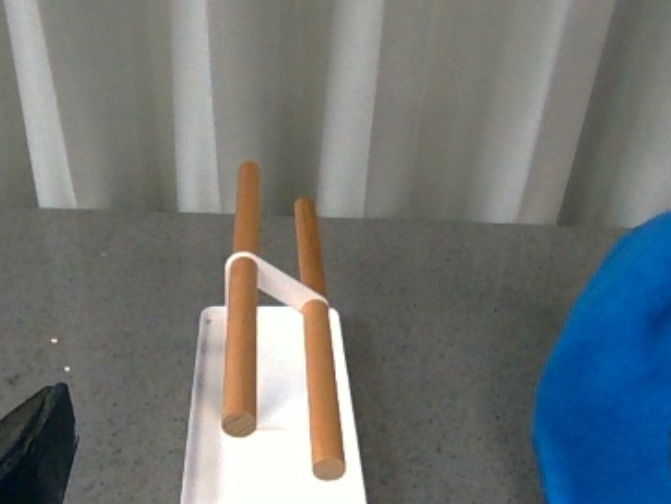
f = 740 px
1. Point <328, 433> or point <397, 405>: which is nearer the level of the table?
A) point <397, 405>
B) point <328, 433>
A
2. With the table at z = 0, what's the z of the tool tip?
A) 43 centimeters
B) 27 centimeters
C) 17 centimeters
B
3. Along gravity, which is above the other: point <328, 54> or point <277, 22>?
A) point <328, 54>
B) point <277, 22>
B
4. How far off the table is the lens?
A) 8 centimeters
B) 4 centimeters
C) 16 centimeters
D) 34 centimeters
D
